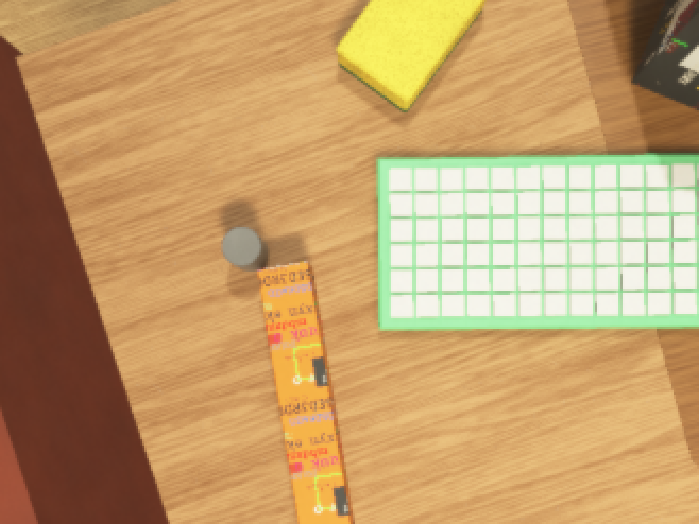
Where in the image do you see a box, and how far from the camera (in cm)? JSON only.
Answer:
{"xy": [307, 408], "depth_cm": 51.9}

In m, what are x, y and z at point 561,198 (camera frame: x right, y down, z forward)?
(0.158, -0.046, 0.555)

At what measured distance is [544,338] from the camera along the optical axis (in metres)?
0.56

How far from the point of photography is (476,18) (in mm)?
590

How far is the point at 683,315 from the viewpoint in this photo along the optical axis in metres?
0.54

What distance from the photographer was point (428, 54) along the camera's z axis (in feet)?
1.83

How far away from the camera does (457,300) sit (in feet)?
1.80

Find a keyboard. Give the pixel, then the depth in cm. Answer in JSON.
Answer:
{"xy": [581, 242], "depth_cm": 55.0}

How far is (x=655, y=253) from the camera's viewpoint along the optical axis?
54.7cm

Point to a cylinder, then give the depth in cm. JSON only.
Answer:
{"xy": [245, 249], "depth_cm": 53.5}

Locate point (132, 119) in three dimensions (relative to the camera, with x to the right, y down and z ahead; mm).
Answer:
(-170, -110, 593)

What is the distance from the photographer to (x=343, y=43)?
561mm

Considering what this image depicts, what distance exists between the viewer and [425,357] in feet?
1.85
